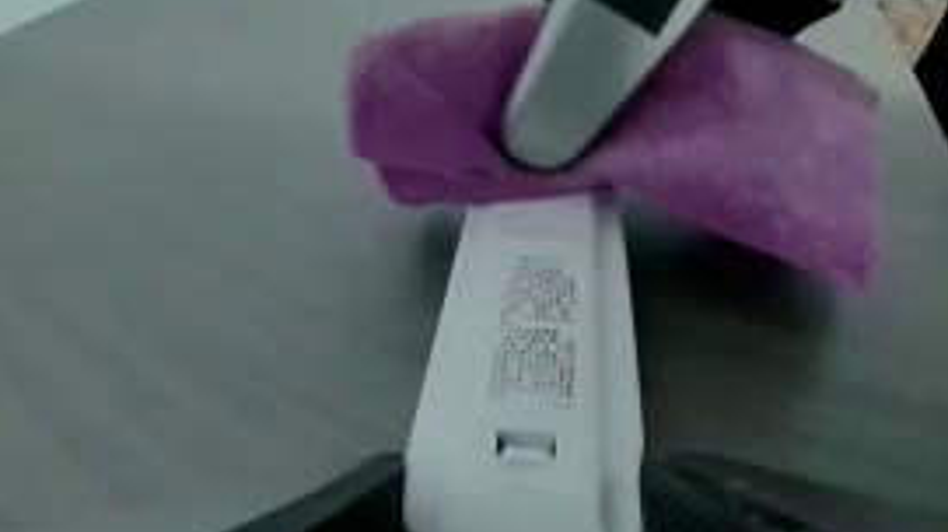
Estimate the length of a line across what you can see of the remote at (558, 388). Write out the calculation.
True size ~ 4.5 cm
Endpoints: (421, 388), (638, 388)
Size in the image = 638 - 421 = 217 px
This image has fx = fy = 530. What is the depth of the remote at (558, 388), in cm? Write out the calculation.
Depth = focal length * true size / size in the image = 530 * 4.5 / 217 = 11.0 cm
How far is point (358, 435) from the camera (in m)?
0.121
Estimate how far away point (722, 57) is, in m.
0.142
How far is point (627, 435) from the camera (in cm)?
9.9
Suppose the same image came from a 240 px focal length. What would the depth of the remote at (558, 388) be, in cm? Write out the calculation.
Depth = focal length * true size / size in the image = 240 * 4.5 / 217 = 5.0 cm
